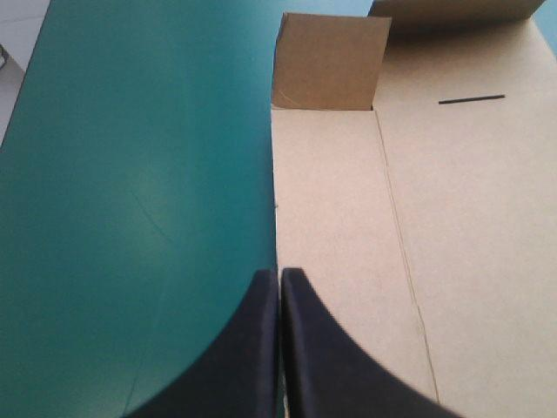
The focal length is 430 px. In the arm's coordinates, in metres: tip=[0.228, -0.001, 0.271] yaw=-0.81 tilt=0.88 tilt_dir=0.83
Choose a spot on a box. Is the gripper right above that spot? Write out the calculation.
Box: at (414, 145)
Where the gripper would land: (306, 380)
Offset right in the image ≈ 0.107 m
Offset up in the image ≈ 0.188 m
Image right, in the arm's axes = (cos(yaw), sin(yaw)) = (cos(-0.81), sin(-0.81)) = (0.689, -0.724)
Image up, in the arm's axes = (-sin(yaw), cos(yaw)) = (0.724, 0.689)
Move = offset right × image right + offset up × image up = 0.107 × (0.689, -0.724) + 0.188 × (0.724, 0.689) = (0.210, 0.052) m
New position = tip + move = (0.228, -0.001) + (0.210, 0.052) = (0.438, 0.051) m
Length of the move = √(0.210² + 0.052²) = 0.216 m
Lined up (within 0.02 m)? 0.216 ≥ 0.02, so no
